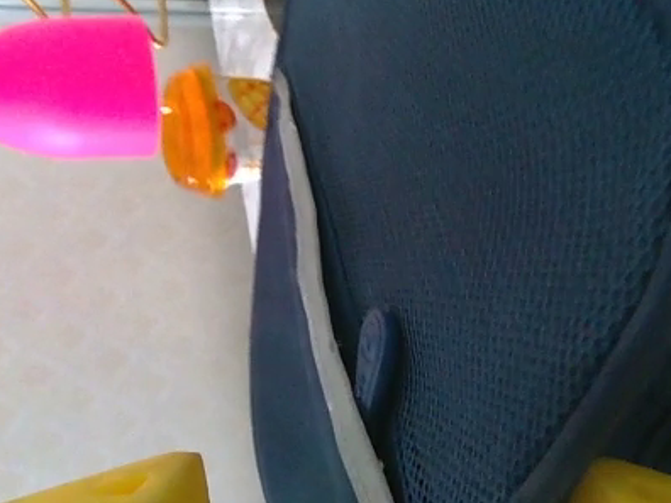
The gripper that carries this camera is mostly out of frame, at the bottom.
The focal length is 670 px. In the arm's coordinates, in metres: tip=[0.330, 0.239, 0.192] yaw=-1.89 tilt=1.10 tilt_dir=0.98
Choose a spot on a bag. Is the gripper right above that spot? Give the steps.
Bag: pixel (593, 190)
Where the gripper would land: (448, 474)
Error right in the picture ≈ 0.012 m
Error up in the picture ≈ 0.043 m
Picture right, in the arm's axes = (cos(yaw), sin(yaw)) = (cos(-1.89), sin(-1.89)) = (-0.314, -0.949)
Picture up, in the arm's axes = (-sin(yaw), cos(yaw)) = (0.949, -0.314)
Move = error right × picture right + error up × picture up = 0.012 × (-0.314, -0.949) + 0.043 × (0.949, -0.314) = (0.037, -0.025) m
Target = tip + move = (0.330, 0.239) + (0.037, -0.025) = (0.367, 0.214) m
Length of the move = √(0.037² + (-0.025)²) = 0.045 m
Lined up (within 0.02 m)? 0.045 ≥ 0.02, so no
